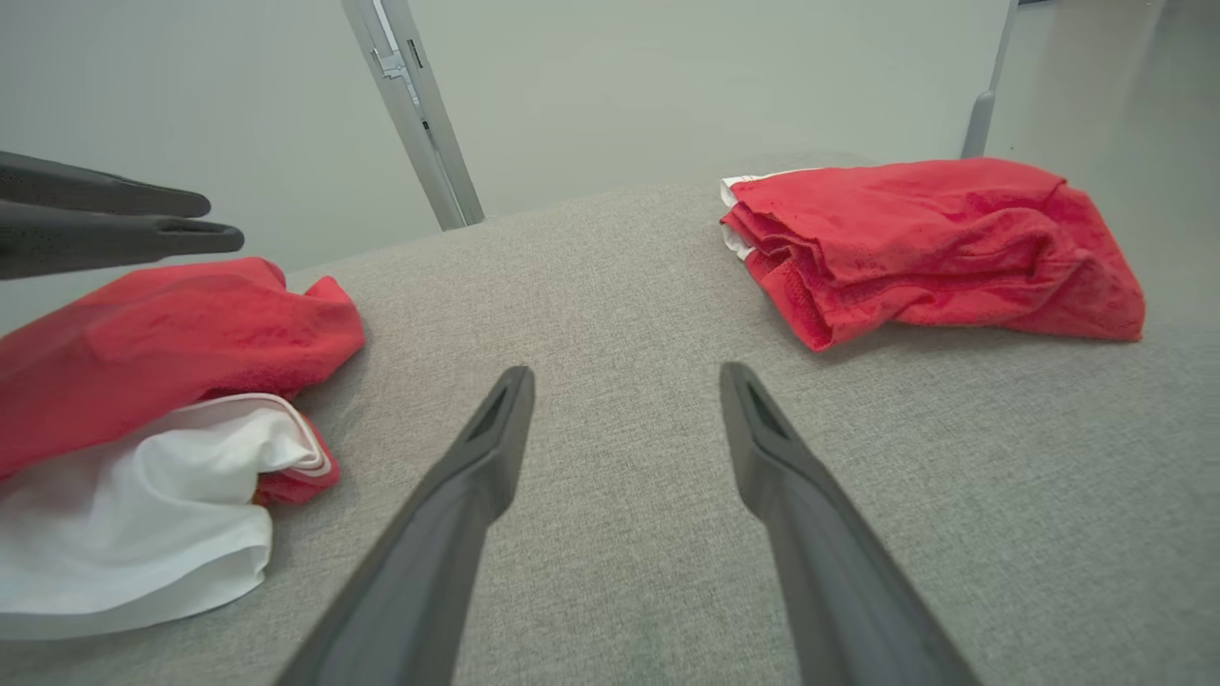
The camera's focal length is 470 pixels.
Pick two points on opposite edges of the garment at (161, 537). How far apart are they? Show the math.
Real size ≈ 7.2 cm
Endpoints: (127, 434), (187, 616)
Apparent size = √((187 - 127)² + (616 - 434)²) = 192 px
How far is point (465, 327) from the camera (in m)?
0.276
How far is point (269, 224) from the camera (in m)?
0.654
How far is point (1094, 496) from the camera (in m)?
0.156
